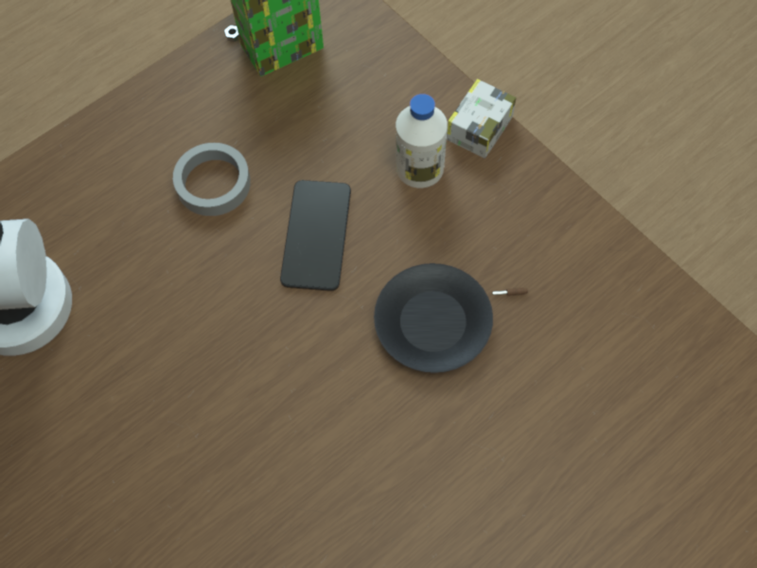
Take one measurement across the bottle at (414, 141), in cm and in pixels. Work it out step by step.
Physical size ≈ 6.3 cm
Endpoints: (396, 141), (446, 141)
Apparent size = 446 - 396 = 50 px
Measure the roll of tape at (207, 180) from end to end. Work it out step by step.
Physical size ≈ 9.6 cm
Endpoints: (177, 190), (247, 167)
Apparent size = sqrt((247 - 177)^2 + (190 - 167)^2) = 74 px
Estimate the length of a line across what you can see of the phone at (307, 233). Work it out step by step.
Physical size ≈ 7.6 cm
Endpoints: (286, 231), (345, 238)
Apparent size = sqrt((345 - 286)^2 + (238 - 231)^2) = 59 px
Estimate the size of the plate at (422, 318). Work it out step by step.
Physical size ≈ 14.5 cm
Endpoints: (374, 318), (492, 318)
Apparent size = 492 - 374 = 118 px
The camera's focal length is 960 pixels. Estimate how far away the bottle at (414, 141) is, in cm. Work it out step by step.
Distance = focal length * physical size / apparent size = 960 * 6.3 / 50 = 121.0 cm
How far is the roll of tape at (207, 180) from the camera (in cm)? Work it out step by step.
Distance = focal length * physical size / apparent size = 960 * 9.6 / 74 = 124.5 cm
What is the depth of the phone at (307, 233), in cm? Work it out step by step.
Distance = focal length * physical size / apparent size = 960 * 7.6 / 59 = 123.7 cm
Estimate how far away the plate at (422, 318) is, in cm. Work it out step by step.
Distance = focal length * physical size / apparent size = 960 * 14.5 / 118 = 118.0 cm
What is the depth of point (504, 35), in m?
2.481
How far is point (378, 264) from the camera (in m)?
1.223
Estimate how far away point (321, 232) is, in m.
1.235
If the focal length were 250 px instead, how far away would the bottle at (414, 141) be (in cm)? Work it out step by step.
Distance = focal length * physical size / apparent size = 250 * 6.3 / 50 = 31.5 cm
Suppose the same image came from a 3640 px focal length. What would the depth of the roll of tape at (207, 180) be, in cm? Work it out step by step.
Distance = focal length * physical size / apparent size = 3640 * 9.6 / 74 = 472.2 cm
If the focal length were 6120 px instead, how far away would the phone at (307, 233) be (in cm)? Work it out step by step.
Distance = focal length * physical size / apparent size = 6120 * 7.6 / 59 = 788.3 cm
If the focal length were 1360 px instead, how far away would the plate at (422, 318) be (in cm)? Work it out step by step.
Distance = focal length * physical size / apparent size = 1360 * 14.5 / 118 = 167.1 cm
